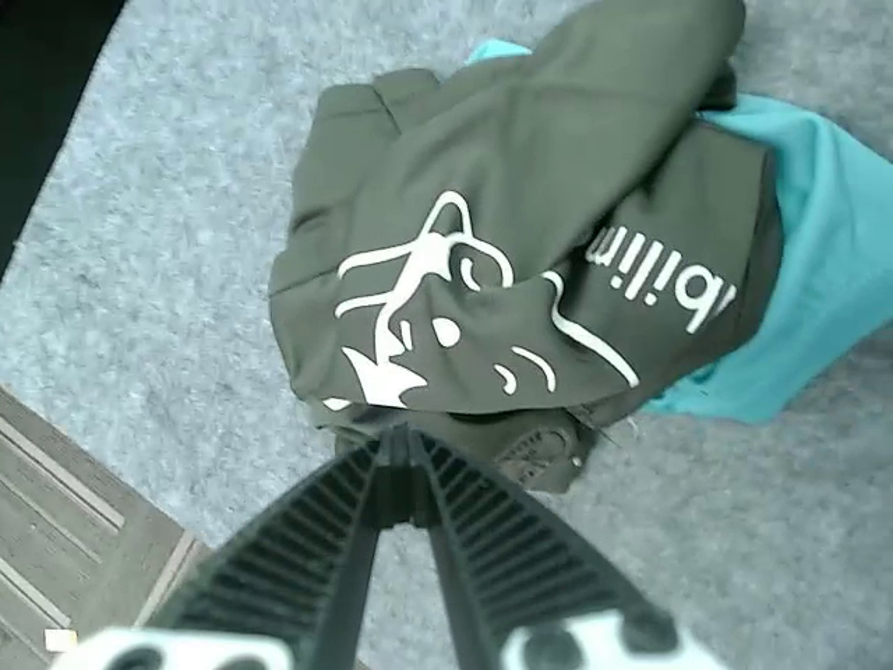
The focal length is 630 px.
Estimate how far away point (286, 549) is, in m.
0.094
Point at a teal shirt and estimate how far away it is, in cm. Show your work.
Pixel: (823, 251)
Edges: (760, 420), (815, 114)
Apparent size = √((815 − 760)² + (420 − 114)²) = 311 px
Actual size ≈ 11.2 cm
Distance from the camera = focal length × actual size ÷ apparent size = 630 × 11.2 ÷ 311 = 22.7 cm
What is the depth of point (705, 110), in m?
0.226
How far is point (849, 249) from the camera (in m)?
0.213
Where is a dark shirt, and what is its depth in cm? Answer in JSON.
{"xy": [489, 237], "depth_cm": 20.9}
